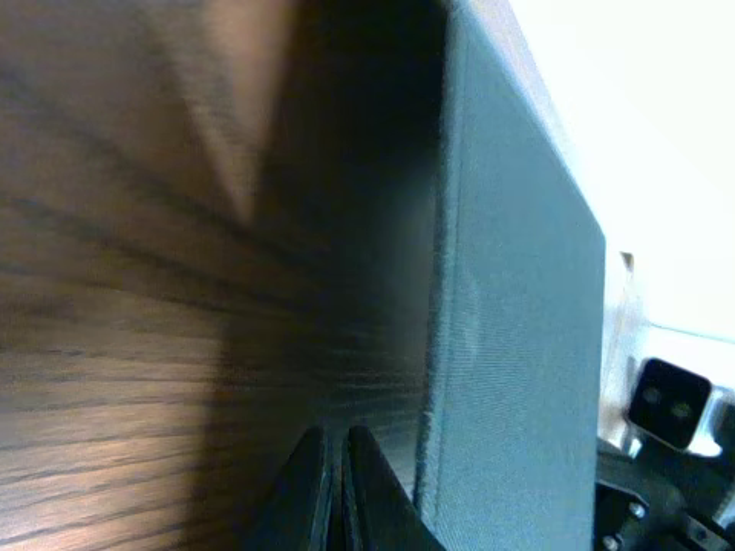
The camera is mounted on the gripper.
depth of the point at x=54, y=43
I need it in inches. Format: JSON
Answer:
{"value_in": 3.3}
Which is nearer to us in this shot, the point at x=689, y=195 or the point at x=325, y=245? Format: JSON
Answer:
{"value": "point at x=325, y=245"}
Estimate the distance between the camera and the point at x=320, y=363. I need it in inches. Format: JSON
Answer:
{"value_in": 6.7}
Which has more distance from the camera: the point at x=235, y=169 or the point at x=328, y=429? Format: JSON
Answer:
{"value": "point at x=328, y=429"}
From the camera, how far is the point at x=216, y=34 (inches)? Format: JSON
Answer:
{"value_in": 4.4}
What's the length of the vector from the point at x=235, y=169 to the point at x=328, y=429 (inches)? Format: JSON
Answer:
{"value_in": 4.0}
